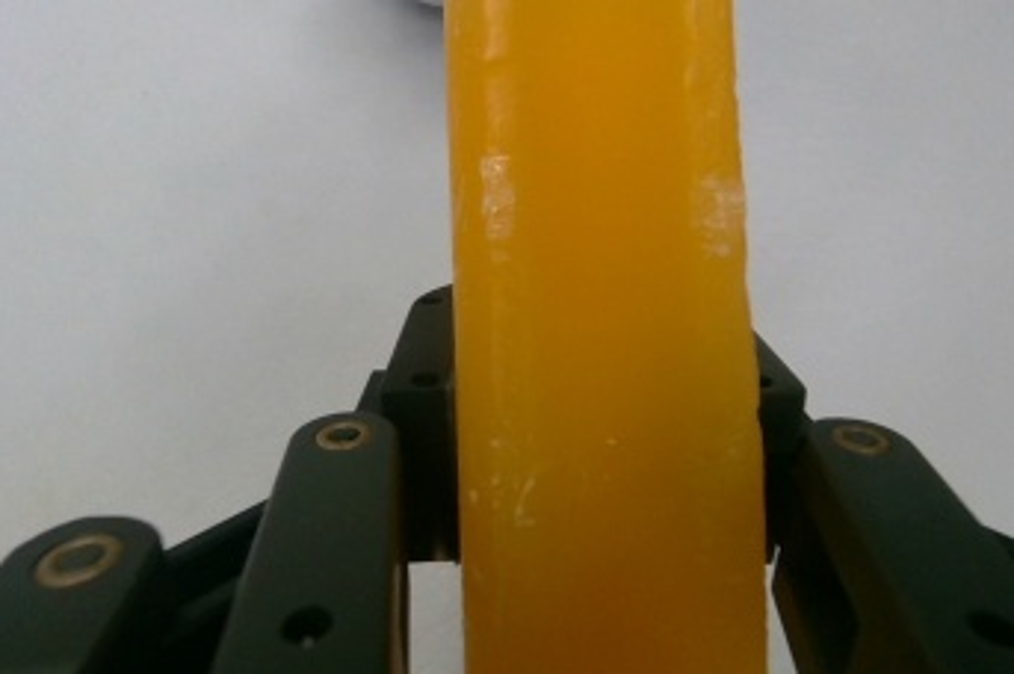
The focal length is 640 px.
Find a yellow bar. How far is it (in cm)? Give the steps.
Position in the image: (607, 373)
Edges: (456, 359), (752, 349)
Apparent size = sqrt((752 - 456)**2 + (359 - 349)**2) = 296 px
Physical size ~ 3.4 cm
Depth = focal length * physical size / apparent size = 640 * 3.4 / 296 = 7.4 cm
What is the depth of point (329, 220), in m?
0.212
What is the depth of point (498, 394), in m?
0.072
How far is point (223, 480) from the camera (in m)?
0.190
